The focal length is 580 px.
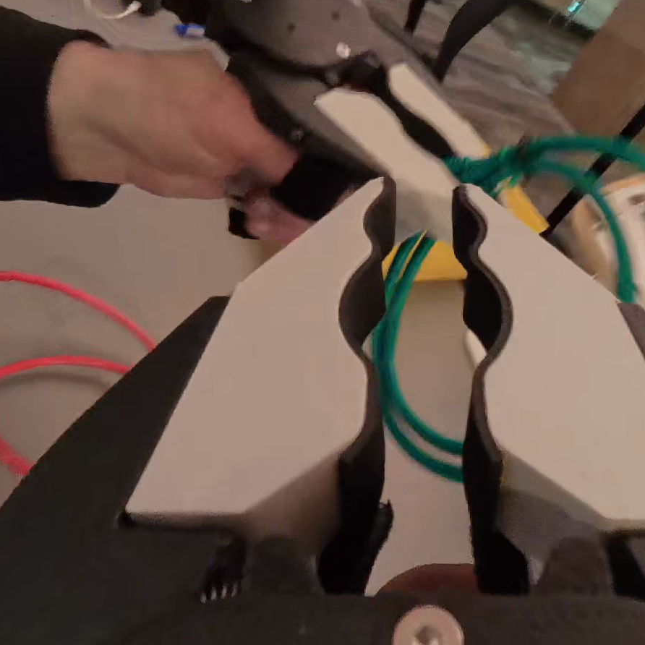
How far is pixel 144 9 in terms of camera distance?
33.44 inches

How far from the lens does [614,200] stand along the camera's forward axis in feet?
1.771

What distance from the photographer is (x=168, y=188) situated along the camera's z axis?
28.9 centimetres

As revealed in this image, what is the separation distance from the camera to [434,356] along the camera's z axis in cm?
58.4

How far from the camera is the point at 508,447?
0.071 meters

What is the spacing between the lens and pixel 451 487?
0.494m

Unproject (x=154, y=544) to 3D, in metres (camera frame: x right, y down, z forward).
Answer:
(-0.016, 0.022, 0.069)

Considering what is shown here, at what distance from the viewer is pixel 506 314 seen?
8.9 centimetres

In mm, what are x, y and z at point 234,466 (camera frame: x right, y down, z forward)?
(-9, 16, 74)

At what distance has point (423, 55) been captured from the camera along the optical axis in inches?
58.85

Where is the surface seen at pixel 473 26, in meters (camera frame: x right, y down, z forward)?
(0.419, -0.814, 1.456)

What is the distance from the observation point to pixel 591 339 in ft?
0.270
